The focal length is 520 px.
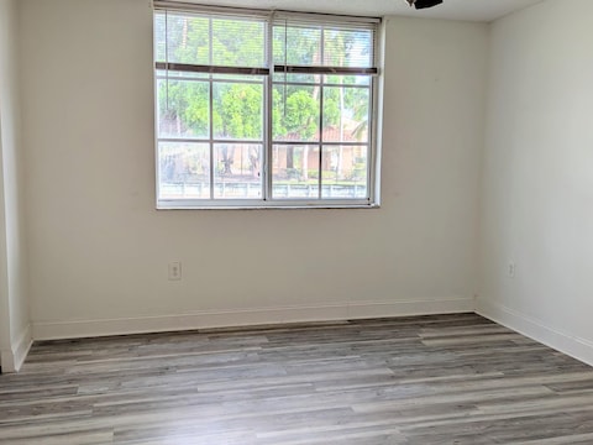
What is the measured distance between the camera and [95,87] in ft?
11.3

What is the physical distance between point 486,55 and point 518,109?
1.94 feet

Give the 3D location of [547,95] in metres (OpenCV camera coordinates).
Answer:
(1.69, -0.85, 3.56)

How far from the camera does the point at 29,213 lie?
341cm

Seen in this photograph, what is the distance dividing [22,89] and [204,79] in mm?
1168

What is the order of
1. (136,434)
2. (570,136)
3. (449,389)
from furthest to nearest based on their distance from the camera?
(570,136) → (449,389) → (136,434)

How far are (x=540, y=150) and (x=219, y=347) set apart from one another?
2.55 m

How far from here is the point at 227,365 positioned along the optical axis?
3128 millimetres

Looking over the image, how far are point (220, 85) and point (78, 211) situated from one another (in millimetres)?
1313

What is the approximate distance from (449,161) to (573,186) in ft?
3.29

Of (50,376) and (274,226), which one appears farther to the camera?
(274,226)

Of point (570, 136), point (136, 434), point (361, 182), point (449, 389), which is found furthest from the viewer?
point (361, 182)

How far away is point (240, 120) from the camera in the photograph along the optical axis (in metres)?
3.79

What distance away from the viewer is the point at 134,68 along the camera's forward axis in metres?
3.49

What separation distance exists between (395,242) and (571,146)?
139 centimetres

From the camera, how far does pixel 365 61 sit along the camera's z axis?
4.00 metres

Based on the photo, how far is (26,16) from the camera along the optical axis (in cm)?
328

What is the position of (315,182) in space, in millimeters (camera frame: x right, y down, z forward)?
(145, -306, 4002)

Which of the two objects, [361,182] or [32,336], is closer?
[32,336]

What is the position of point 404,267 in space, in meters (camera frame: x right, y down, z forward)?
(0.86, 0.36, 4.17)

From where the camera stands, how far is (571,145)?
11.1 feet

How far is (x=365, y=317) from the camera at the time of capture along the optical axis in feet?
13.5

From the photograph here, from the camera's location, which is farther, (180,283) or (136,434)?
(180,283)
